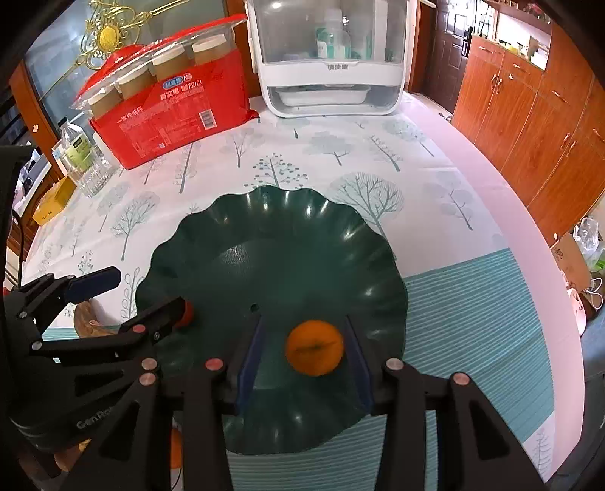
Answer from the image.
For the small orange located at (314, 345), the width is 0.039 m.
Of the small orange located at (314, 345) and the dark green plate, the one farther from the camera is the dark green plate.
